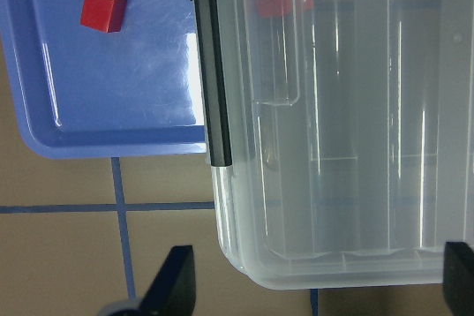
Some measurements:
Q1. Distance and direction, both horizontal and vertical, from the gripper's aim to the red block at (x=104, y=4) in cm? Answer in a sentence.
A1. You'd go 19.5 centimetres left and 12.9 centimetres up.

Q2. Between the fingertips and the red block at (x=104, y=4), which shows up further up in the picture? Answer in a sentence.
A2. The red block at (x=104, y=4) is further up in the picture.

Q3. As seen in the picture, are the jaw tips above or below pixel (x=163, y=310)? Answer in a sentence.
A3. In the picture, the jaw tips are above pixel (x=163, y=310).

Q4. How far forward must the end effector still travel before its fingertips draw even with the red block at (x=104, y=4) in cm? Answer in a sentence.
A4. I'd say 26.4 centimetres.

